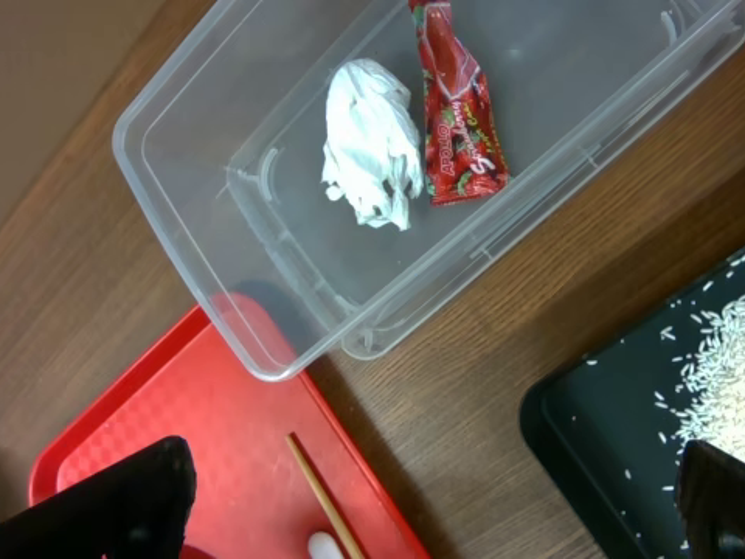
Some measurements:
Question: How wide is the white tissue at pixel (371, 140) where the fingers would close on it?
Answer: 59 mm

